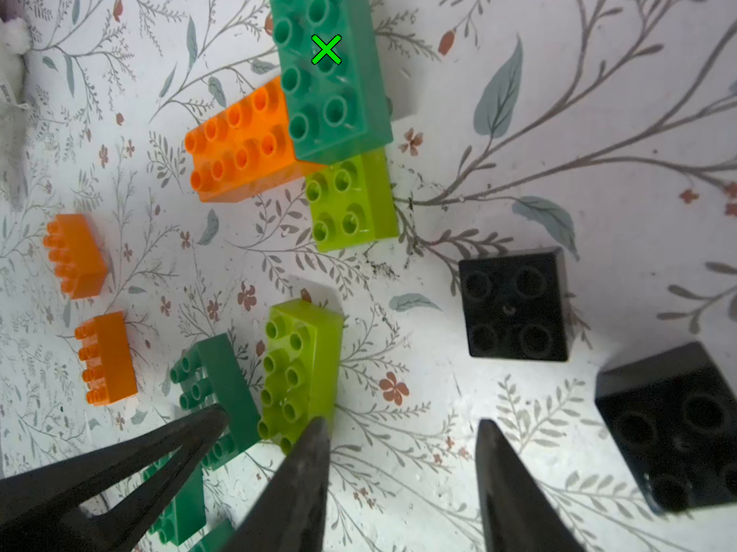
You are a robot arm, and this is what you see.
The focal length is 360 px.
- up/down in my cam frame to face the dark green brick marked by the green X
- Up.
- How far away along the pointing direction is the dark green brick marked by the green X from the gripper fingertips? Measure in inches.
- Roughly 2.7 inches.
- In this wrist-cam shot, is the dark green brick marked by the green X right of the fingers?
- Nope.
